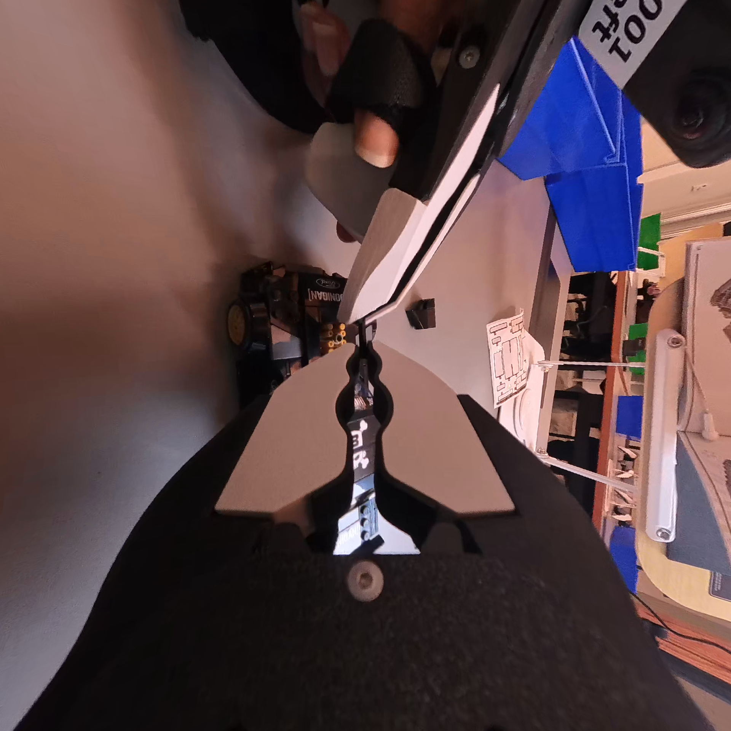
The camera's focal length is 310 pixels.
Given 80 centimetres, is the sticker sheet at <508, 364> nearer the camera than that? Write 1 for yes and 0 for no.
1
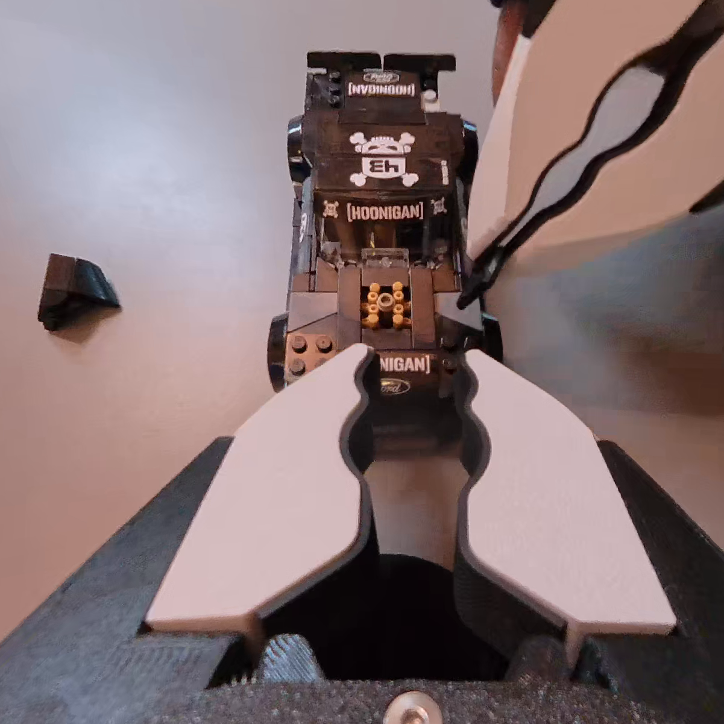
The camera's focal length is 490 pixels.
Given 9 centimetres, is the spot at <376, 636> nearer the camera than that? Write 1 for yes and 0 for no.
0
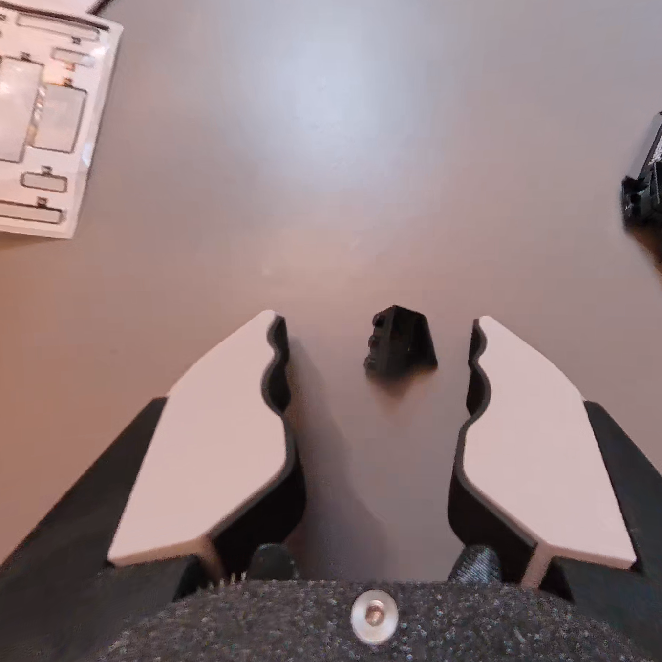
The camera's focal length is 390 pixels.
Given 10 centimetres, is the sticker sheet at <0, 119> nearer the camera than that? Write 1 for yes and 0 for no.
0
